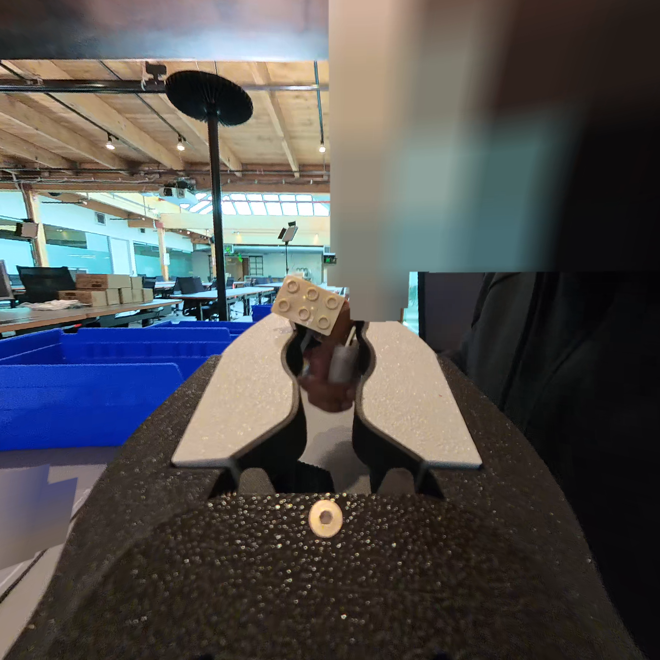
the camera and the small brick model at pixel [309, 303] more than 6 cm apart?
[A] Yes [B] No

[A]

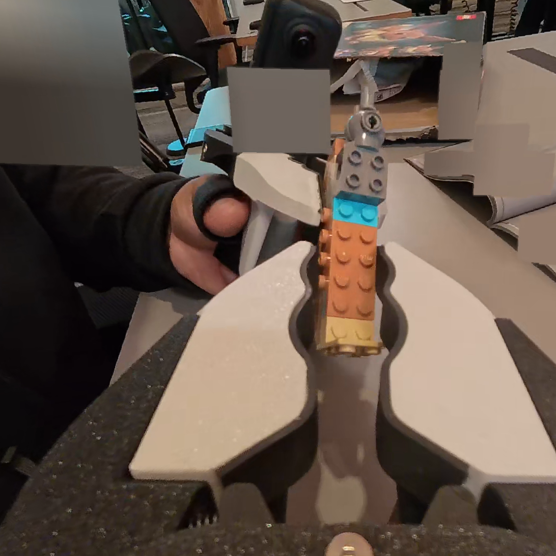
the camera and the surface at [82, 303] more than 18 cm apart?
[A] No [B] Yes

[B]

